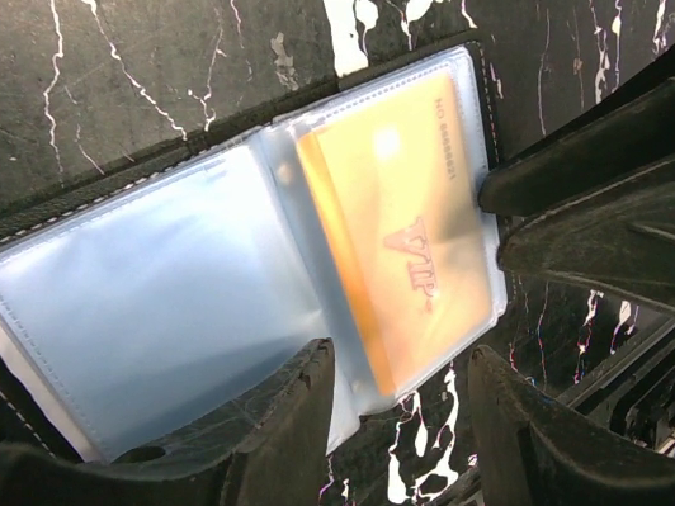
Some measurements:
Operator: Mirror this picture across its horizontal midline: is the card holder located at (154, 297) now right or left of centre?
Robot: left
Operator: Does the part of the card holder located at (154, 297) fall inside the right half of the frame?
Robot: no
